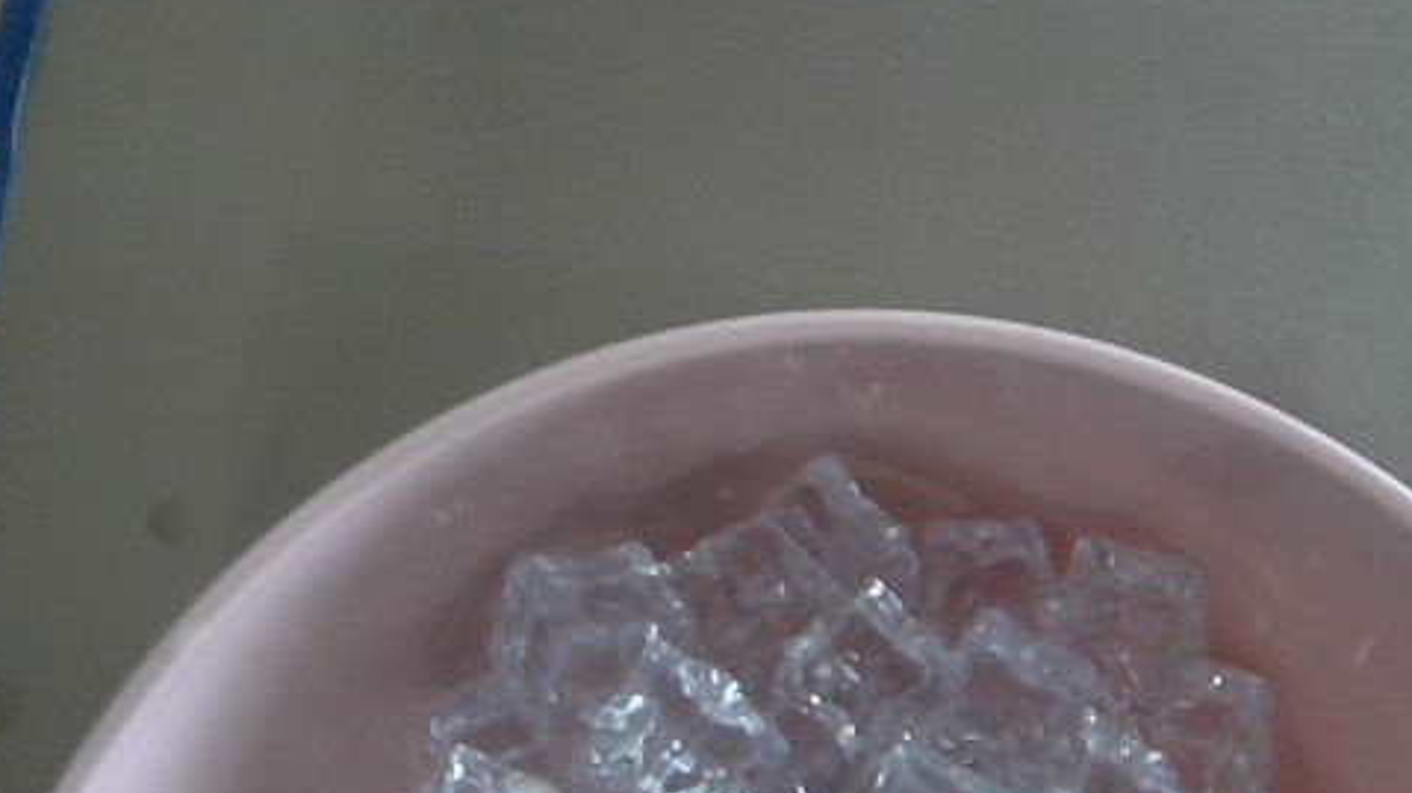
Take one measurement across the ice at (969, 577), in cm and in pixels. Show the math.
True size ≈ 1.9 cm
Edges: (924, 577), (1050, 577)
Size in the image = 1050 - 924 = 126 px
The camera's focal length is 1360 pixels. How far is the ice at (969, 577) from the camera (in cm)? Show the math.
Depth = focal length * true size / size in the image = 1360 * 1.9 / 126 = 20.5 cm
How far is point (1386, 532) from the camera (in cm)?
15.6
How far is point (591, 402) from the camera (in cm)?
15.8
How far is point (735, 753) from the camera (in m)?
0.20
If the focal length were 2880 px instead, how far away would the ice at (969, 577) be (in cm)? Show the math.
Depth = focal length * true size / size in the image = 2880 * 1.9 / 126 = 43.4 cm
